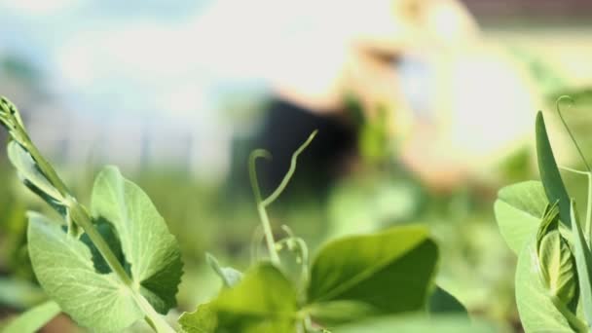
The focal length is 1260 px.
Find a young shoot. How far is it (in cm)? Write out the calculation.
Position in the image: (274, 194)
Edges: (272, 262), (313, 131)
Span in the image = √((313 - 272)² + (262 - 131)²) = 137 px
True span ≈ 4.6 cm
Distance = focal length · true span / span in the image = 1260 · 4.6 / 137 = 42.3 cm
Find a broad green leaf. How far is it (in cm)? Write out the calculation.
Position in the image: (140, 237)
Edges: (105, 168), (175, 303)
Span in the image = √((175 - 105)² + (303 - 168)²) = 152 px
True span ≈ 5.2 cm
Distance = focal length · true span / span in the image = 1260 · 5.2 / 152 = 43.1 cm
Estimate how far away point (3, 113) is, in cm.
41.7
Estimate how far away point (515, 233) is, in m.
0.438
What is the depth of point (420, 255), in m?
0.345
